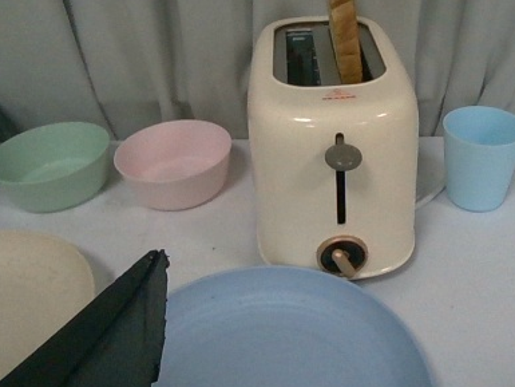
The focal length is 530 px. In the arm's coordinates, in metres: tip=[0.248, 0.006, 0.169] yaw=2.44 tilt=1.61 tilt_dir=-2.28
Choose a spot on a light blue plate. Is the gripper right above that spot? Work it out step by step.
Light blue plate: pixel (281, 355)
Where the gripper would land: below the image
Gap right in the image ≈ -0.042 m
Gap up in the image ≈ 0.180 m
Image right, in the arm's axes = (cos(yaw), sin(yaw)) = (cos(2.44), sin(2.44)) = (-0.764, 0.645)
Image up, in the arm's axes = (-sin(yaw), cos(yaw)) = (-0.645, -0.764)
Move = gap right * image right + gap up * image up = -0.042 * (-0.764, 0.645) + 0.180 * (-0.645, -0.764) = (-0.084, -0.165) m
Target = tip + move = (0.248, 0.006) + (-0.084, -0.165) = (0.164, -0.159) m
Length of the move = sqrt((-0.084)^2 + (-0.165)^2) = 0.185 m
Lined up (within 0.02 m)? 0.185 >= 0.02, so no
